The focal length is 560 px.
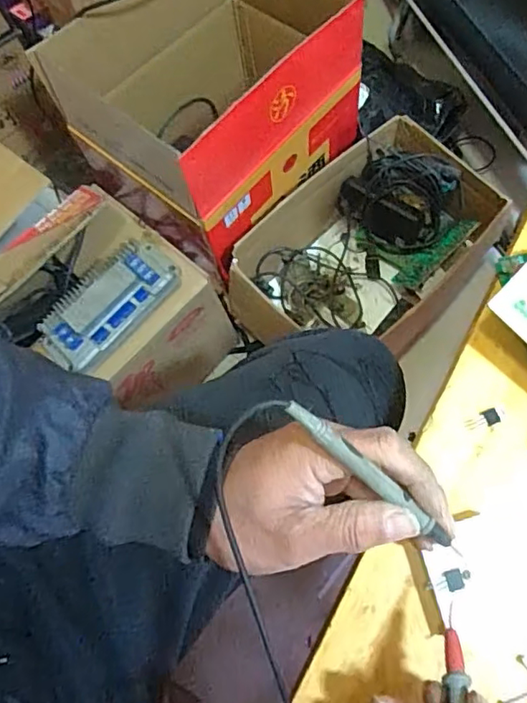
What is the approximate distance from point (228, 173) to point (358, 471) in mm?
530

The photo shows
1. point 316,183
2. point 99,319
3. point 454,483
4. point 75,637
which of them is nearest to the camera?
point 454,483

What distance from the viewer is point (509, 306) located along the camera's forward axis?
355 millimetres

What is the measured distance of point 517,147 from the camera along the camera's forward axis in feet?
3.17

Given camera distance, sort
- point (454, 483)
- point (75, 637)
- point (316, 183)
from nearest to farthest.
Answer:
point (454, 483) → point (75, 637) → point (316, 183)

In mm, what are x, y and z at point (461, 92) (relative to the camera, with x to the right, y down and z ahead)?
(379, -494, 953)

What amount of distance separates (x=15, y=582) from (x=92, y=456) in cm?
14.6

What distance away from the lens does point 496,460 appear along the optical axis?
0.38 metres

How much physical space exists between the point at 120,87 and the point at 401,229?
51.4 cm

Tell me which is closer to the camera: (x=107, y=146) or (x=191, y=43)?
(x=107, y=146)

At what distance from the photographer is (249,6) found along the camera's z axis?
0.85 metres

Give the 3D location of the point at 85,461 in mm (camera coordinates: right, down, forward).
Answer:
(-95, 55, 337)

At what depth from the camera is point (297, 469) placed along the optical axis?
0.32 m

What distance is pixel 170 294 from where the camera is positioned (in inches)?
27.56

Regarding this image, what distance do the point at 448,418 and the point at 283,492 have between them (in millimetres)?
138

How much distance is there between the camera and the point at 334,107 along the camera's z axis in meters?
0.84

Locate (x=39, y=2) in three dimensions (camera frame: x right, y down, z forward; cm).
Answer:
(-33.4, -52.1, 77.7)

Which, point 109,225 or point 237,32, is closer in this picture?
point 109,225

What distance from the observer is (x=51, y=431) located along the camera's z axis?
0.33 m

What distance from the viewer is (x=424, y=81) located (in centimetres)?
101.6

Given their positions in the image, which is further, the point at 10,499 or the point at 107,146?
the point at 107,146

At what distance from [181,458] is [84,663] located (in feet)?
0.64

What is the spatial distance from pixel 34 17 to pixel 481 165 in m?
0.84
